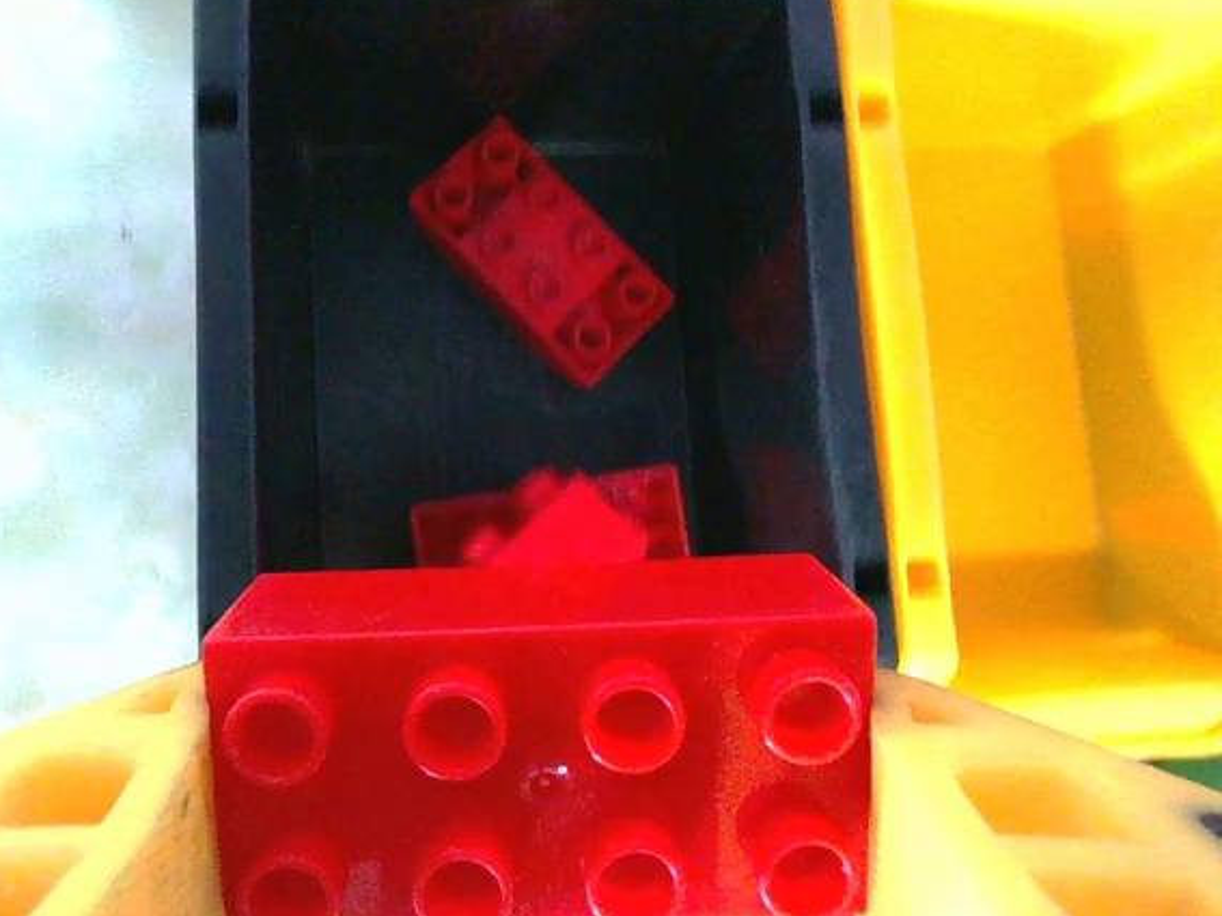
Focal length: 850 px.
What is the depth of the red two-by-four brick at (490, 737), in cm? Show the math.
Physical size ≈ 5.8 cm
Endpoints: (212, 737), (869, 737)
Size in pixels = 869 − 212 = 657 px
Distance from the camera = focal length × physical size / size in pixels = 850 × 5.8 / 657 = 7.5 cm
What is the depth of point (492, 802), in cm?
7.5
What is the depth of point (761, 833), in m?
0.076
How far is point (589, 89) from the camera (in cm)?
19.7
